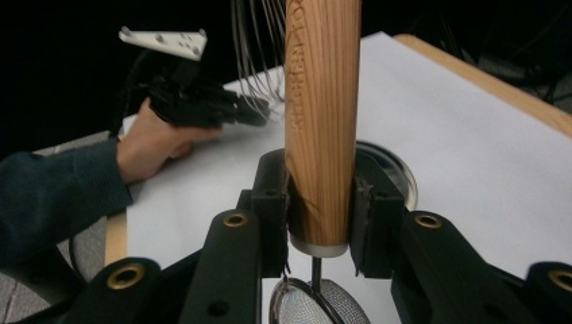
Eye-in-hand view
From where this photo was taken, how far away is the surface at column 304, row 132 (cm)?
8.6
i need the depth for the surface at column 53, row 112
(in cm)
113.2
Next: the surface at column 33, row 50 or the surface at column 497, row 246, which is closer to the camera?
surface at column 497, row 246
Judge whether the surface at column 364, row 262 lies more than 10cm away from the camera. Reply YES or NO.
NO
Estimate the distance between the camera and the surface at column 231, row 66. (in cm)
127.4
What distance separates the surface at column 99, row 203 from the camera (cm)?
34.2
